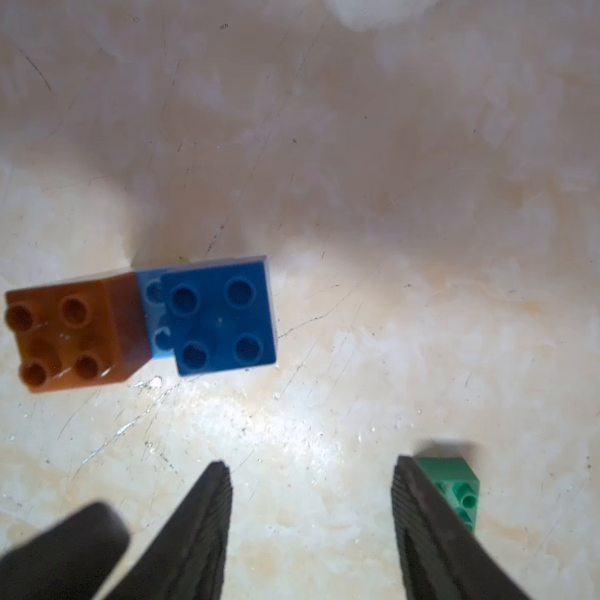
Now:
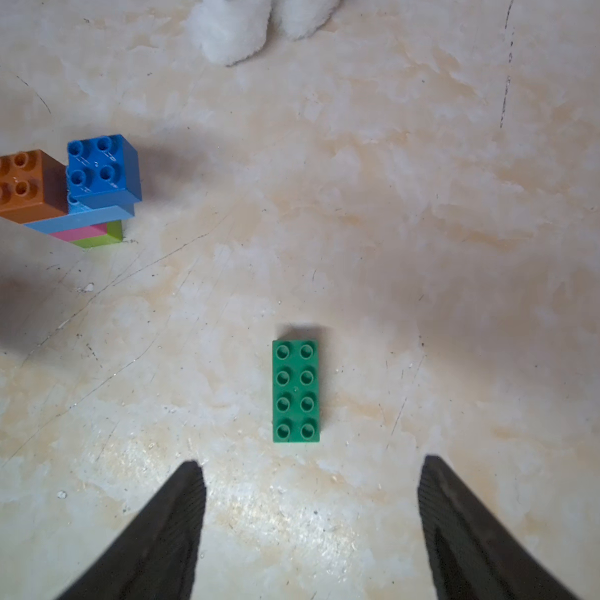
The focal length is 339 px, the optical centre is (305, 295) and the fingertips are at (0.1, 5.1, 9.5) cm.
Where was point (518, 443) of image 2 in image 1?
out of view
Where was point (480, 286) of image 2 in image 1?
out of view
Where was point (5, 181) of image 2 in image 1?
[54, 353]
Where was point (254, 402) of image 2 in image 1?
[379, 523]
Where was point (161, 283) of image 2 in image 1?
[258, 381]
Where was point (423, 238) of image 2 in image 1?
out of view
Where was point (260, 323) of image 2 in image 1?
[392, 437]
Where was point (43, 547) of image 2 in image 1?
out of view
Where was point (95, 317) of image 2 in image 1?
[169, 422]
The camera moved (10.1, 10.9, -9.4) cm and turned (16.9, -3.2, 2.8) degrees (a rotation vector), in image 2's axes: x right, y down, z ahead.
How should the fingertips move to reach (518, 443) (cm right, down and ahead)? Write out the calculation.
In image 1: out of view, so can't triangulate
Depth ≈ 24.4 cm
Right of the camera ≈ 15.3 cm
Down from the camera ≈ 10.0 cm
Offset = (right, down, depth) − fingertips = (15.3, 10.0, 24.4) − (0.1, 5.1, 9.5) = (15.2, 4.9, 14.9) cm
Between the fingers? no
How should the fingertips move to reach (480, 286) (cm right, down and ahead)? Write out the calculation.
In image 1: out of view, so can't triangulate
Depth ≈ 25.8 cm
Right of the camera = (x − centre x) × depth / focal length = (480 − 305) × 25.8 / 339 = 13.3 cm
Down from the camera = (y − centre y) × depth / focal length = (286 − 295) × 25.8 / 339 = -0.7 cm
Offset = (right, down, depth) − fingertips = (13.3, -0.7, 25.8) − (0.1, 5.1, 9.5) = (13.2, -5.8, 16.3) cm
Between the fingers? no
